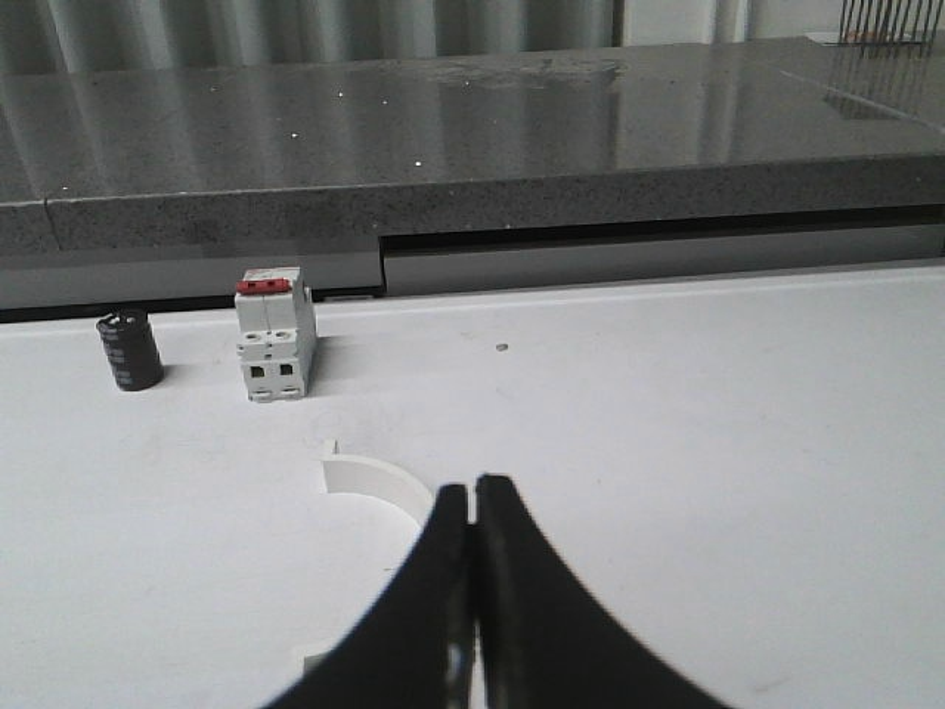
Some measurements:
### what length is the black cylinder
Report lengths in cm. Format: JSON
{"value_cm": 5.5}

### Figure out whether the white clamp or the black cylinder is nearer the camera. Format: JSON
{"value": "white clamp"}

### Please estimate how far the white switch near (273, 336) lies from the white clamp near (368, 482). Report lengths in cm. Format: JSON
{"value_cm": 12.3}

